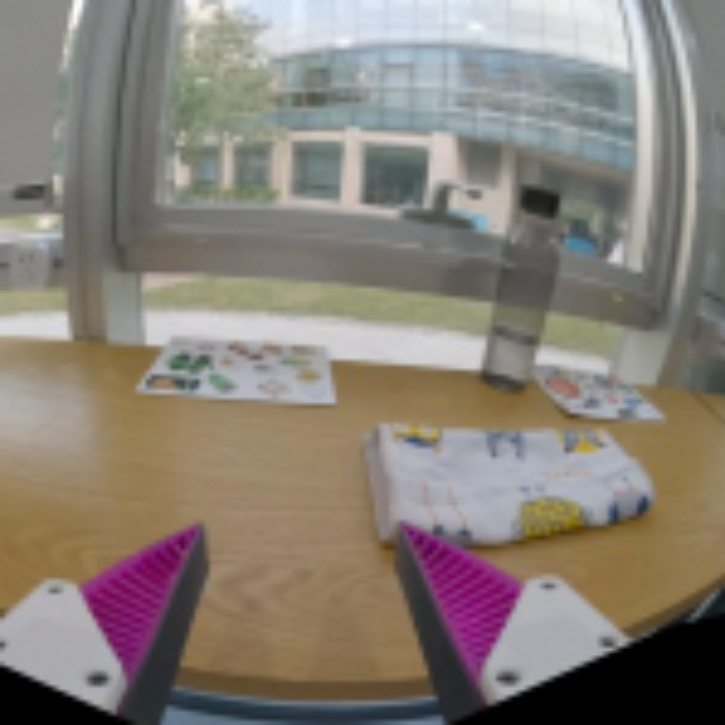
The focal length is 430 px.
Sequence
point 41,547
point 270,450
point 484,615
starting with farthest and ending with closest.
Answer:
point 270,450
point 41,547
point 484,615

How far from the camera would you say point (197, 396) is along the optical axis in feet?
1.355

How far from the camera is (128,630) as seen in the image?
73 mm

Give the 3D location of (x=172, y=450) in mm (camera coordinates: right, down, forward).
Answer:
(-158, 75, 329)

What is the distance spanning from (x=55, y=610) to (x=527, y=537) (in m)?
0.307

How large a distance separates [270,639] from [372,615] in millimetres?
61

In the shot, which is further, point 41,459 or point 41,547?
point 41,459

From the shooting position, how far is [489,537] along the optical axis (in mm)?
276

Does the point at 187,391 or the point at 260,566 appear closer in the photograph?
the point at 260,566

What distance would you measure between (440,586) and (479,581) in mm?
11

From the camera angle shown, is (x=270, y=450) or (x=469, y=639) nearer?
(x=469, y=639)

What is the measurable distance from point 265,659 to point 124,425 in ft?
0.844

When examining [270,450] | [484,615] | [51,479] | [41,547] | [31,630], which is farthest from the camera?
[270,450]

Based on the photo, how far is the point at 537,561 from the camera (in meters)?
0.270

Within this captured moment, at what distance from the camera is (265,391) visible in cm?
44.1

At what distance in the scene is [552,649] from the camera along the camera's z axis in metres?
0.067

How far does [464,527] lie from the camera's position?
0.914ft

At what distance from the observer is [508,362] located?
49.7 centimetres

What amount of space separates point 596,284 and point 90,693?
0.738m

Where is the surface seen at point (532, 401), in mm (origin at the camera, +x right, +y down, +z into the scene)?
(216, 47, 503)

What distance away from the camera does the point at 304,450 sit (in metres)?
0.360

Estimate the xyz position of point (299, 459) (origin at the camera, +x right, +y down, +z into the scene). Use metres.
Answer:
(-0.051, 0.081, 0.348)

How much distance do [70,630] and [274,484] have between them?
25.4 centimetres
